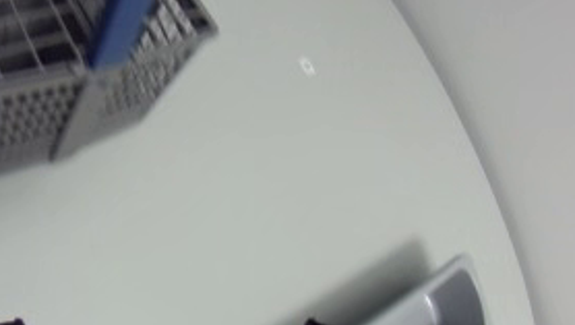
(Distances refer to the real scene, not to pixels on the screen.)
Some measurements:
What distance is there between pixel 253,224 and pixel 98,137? roughly 14 centimetres
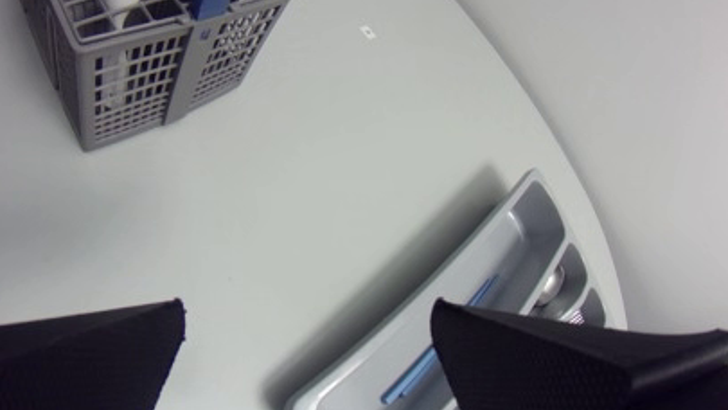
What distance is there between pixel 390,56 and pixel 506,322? roughly 42 centimetres
